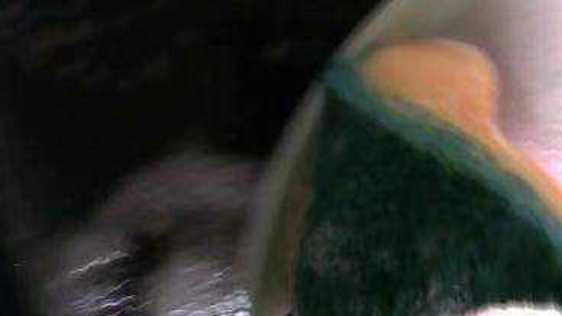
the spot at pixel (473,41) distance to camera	4 inches.
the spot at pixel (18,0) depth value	4 inches.
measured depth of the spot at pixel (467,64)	4 inches.
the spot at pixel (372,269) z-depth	3 inches.
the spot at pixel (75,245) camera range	4 inches.
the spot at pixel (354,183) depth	3 inches.
